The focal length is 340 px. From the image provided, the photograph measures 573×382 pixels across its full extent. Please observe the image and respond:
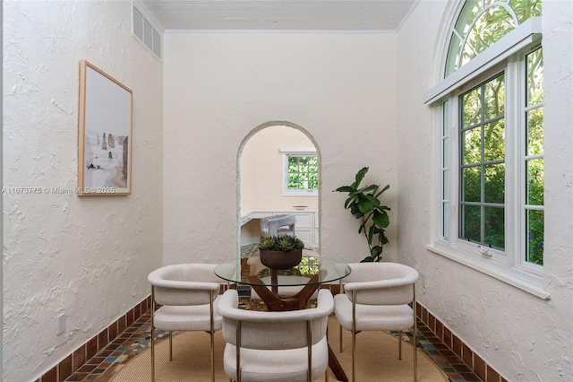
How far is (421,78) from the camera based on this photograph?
329cm

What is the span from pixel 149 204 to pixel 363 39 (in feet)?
10.2

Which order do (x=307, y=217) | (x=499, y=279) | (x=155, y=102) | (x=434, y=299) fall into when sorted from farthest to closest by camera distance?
(x=307, y=217) > (x=155, y=102) > (x=434, y=299) > (x=499, y=279)

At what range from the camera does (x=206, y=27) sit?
3975mm

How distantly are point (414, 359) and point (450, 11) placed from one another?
2.64m

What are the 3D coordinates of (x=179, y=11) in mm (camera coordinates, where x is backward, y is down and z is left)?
(-3631, -1916, 1142)

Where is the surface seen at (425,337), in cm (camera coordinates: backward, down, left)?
(-293, 126, -120)

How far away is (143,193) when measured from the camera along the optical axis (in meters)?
3.53

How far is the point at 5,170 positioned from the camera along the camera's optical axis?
187 centimetres

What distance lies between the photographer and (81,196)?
8.20ft

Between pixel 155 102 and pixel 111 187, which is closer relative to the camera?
pixel 111 187

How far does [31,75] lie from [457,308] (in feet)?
10.8

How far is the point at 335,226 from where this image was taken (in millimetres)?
4059

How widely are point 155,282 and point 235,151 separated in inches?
85.6

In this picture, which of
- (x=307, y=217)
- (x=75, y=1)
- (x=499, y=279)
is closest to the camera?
(x=499, y=279)

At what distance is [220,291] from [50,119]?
2.56 meters

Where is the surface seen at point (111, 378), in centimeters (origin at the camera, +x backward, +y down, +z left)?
(-231, 127, 119)

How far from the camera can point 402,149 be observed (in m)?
3.84

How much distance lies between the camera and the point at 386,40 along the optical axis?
4039 mm

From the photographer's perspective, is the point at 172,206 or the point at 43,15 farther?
the point at 172,206

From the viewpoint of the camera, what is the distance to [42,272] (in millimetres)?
2123

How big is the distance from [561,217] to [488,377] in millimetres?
1219

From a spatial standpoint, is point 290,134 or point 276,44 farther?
point 290,134
